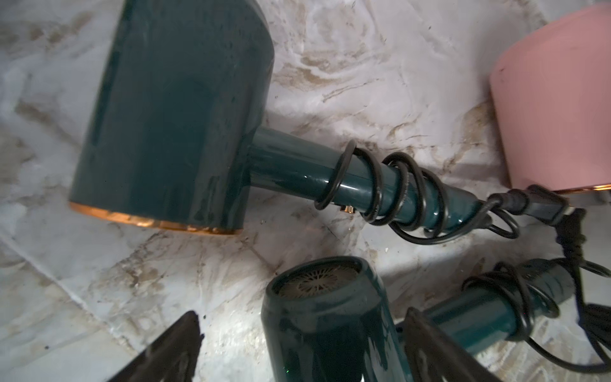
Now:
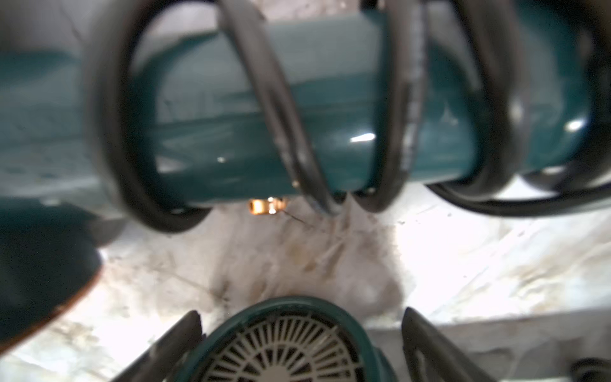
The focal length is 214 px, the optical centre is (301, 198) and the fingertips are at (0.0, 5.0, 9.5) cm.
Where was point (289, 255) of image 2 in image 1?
[323, 253]
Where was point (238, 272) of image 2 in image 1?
[291, 256]
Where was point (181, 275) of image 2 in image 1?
[255, 249]
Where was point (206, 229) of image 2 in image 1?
[284, 226]
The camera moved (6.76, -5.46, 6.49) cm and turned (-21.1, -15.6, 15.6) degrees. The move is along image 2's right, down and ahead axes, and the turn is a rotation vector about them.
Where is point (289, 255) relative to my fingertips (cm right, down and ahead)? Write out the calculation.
Match in image 1: (323, 253)
Lens distortion: small
Corrected for the turn = (323, 253) rotated by (21.1, 15.6, -15.6) degrees = (388, 158)
Parallax in x = 388 - 289 = 99 px
Pixels from centre = 388 - 301 = 87 px
Depth = (focal length * move right - pixels from centre * move ahead) / parallax = (214 * 6.76 - 87 * 6.49) / 99 = (1446.64 - 564.63) / 99 = 882.01 / 99 = 8.9 cm
Right of the camera ~ -0.5 cm
Down from the camera ~ 2.2 cm
From the fingertips = (right, down, depth) - fingertips = (-0.5, 2.2, 8.9) - (0.0, 5.0, 9.5) = (-0.5, -2.8, -0.6) cm
Between the fingers? no
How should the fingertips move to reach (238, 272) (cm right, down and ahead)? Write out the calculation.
Match in image 1: (291, 256)
Lens distortion: small
Corrected for the turn = (291, 256) rotated by (21.1, 15.6, -15.6) degrees = (355, 169)
Parallax in x = 355 - 238 = 117 px
Pixels from centre = 355 - 301 = 54 px
Depth = (focal length * move right - pixels from centre * move ahead) / parallax = (214 * 6.76 - 54 * 6.49) / 117 = (1446.64 - 350.46) / 117 = 1096.18 / 117 = 9.4 cm
Right of the camera ~ -2.8 cm
Down from the camera ~ 3.0 cm
From the fingertips = (right, down, depth) - fingertips = (-2.8, 3.0, 9.4) - (0.0, 5.0, 9.5) = (-2.8, -2.0, -0.1) cm
Between the fingers? no
